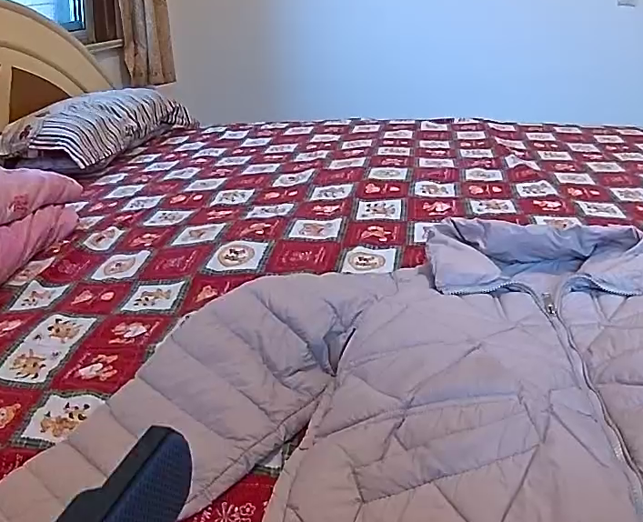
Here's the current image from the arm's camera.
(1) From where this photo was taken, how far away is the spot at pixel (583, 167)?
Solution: 112.5 cm.
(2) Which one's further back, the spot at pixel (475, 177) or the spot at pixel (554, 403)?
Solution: The spot at pixel (475, 177).
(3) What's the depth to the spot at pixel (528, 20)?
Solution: 215.1 cm.
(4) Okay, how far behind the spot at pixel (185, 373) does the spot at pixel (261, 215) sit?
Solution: 46.3 cm.
